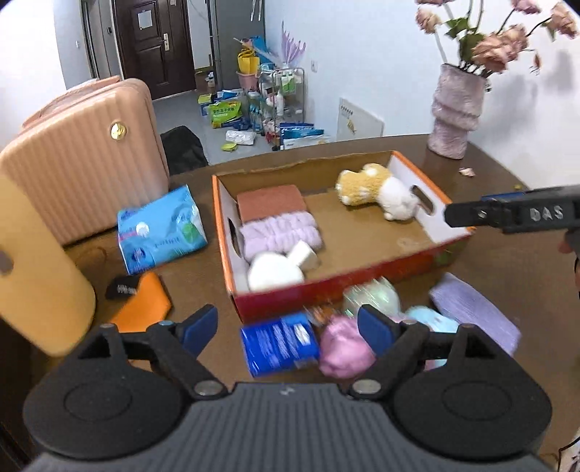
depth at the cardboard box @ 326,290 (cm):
28.5
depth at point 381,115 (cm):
113.8
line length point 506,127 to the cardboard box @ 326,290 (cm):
76.5
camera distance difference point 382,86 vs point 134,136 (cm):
72.5
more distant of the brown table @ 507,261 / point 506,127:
point 506,127
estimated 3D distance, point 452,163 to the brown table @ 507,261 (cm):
32.3
